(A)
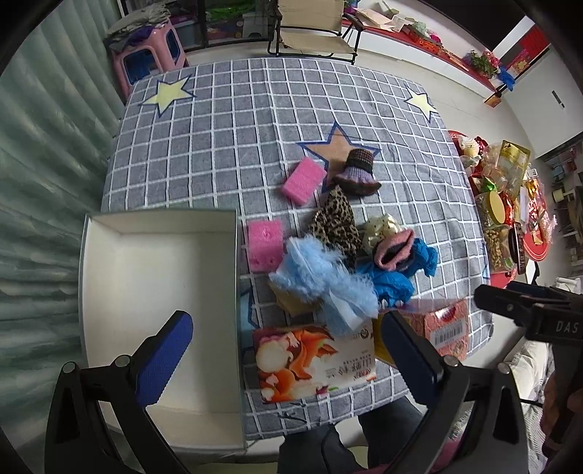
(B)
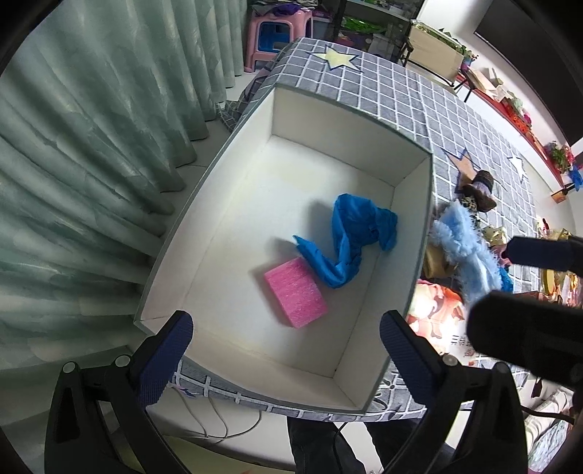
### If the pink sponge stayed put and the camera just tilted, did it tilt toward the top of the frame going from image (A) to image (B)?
yes

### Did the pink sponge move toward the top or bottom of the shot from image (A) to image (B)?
bottom

